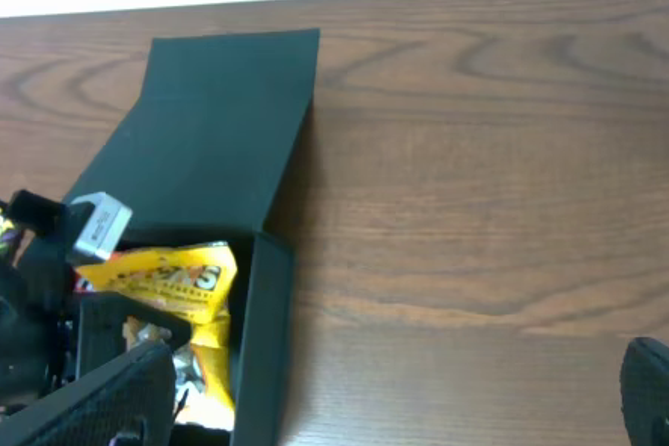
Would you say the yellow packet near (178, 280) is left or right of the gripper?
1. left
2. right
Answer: 1.
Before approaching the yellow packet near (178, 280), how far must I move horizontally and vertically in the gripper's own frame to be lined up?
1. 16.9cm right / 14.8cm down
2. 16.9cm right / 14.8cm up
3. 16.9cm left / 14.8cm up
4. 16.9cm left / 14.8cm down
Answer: 4.
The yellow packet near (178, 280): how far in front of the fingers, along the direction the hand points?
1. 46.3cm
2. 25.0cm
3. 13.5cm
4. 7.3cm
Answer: 2.
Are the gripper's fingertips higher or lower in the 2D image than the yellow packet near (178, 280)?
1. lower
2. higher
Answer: 1.
